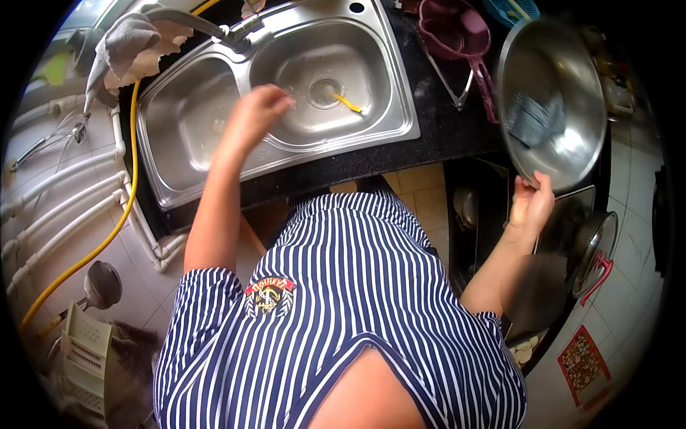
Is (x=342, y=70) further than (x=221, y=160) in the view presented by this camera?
Yes

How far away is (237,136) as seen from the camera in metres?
0.266

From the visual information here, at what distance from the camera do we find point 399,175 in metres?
1.227

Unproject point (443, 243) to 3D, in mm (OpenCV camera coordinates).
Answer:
(741, 145, 1342)

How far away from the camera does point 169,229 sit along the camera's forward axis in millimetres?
576

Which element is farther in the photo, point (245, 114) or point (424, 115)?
point (424, 115)

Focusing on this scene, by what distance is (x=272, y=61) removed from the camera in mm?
419

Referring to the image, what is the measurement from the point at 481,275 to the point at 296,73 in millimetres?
650

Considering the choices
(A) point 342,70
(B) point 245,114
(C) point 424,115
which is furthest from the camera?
(A) point 342,70

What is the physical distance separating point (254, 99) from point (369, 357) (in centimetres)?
33.5

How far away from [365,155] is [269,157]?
20.7 centimetres

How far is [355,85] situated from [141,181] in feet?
2.211

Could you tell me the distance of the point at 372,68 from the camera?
0.461 m

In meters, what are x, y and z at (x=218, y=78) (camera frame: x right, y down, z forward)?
(-0.358, -0.442, 0.499)

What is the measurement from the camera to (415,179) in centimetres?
121.5

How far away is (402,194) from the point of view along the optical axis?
124.7 centimetres

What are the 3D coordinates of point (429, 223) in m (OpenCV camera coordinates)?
(0.617, 0.014, 1.319)

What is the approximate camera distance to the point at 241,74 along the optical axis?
0.374m

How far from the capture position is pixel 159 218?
52.8 centimetres

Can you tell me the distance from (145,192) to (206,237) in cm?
42.5

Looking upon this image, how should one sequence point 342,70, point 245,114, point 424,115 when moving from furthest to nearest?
point 342,70
point 424,115
point 245,114

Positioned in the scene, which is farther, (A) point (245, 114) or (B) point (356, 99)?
(B) point (356, 99)

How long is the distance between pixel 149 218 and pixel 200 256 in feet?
1.320
